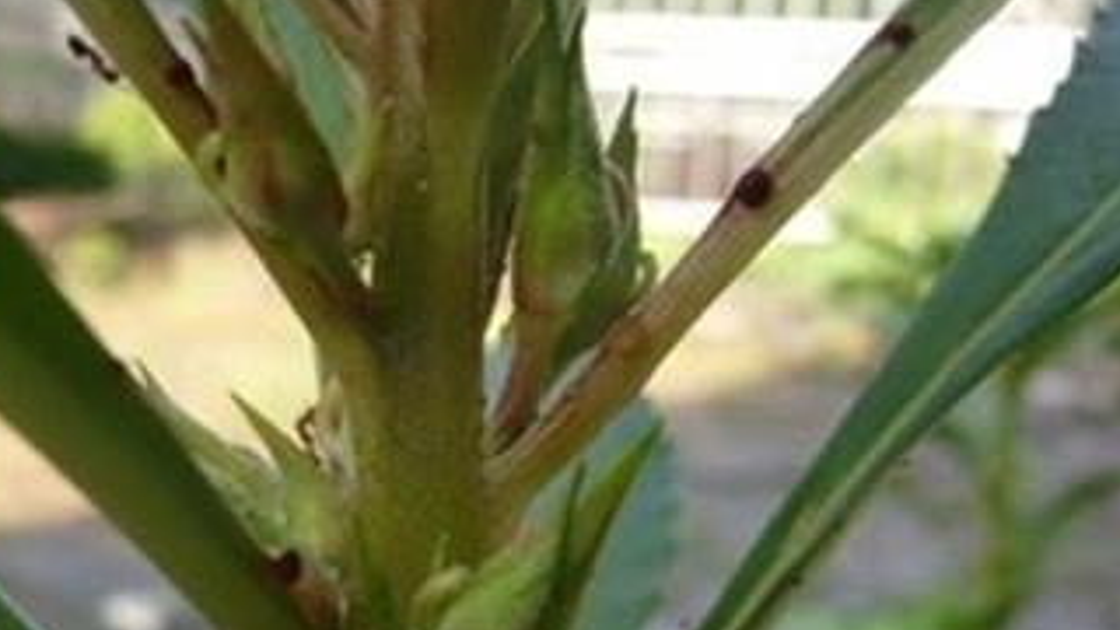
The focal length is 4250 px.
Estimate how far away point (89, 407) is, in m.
0.215
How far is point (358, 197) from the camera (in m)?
0.242
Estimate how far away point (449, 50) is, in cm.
23.9
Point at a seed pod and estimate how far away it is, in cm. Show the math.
Pixel: (561, 190)
Edge pixels: (551, 348), (554, 15)
Span in pixels = √((554 − 551)² + (348 − 15)²) = 333 px
Physical span ≈ 1.9 cm
Depth = focal length × physical span / span in pixels = 4250 × 1.9 / 333 = 24.2 cm
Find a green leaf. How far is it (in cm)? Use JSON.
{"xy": [603, 610], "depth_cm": 30.5}
